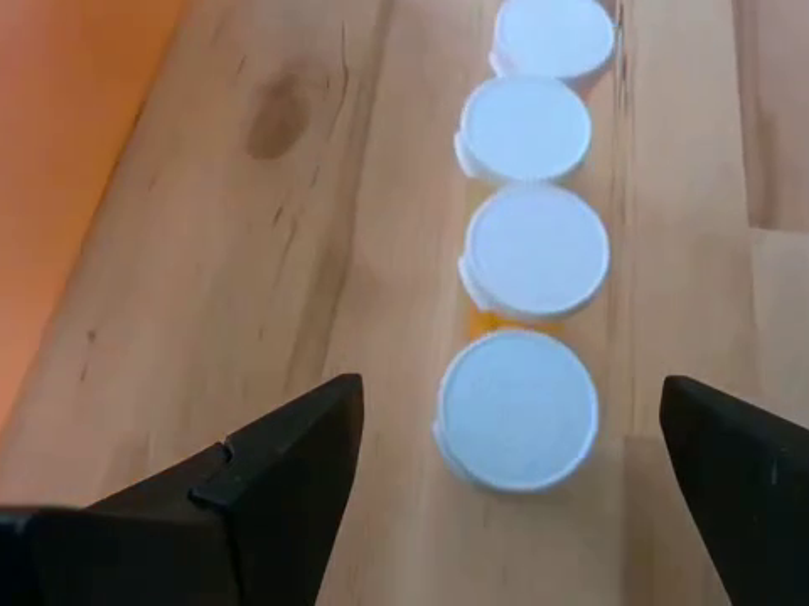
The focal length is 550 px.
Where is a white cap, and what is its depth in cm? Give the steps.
Position in the image: (516, 409)
Endpoints: (505, 491), (531, 331)
Size in the image = √((531 − 505)² + (491 − 331)²) = 162 px
Actual size ≈ 2.6 cm
Depth = focal length × actual size / size in the image = 550 × 2.6 / 162 = 8.8 cm
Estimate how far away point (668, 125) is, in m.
0.187
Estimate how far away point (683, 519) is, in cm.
14.3
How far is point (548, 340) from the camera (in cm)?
9.3
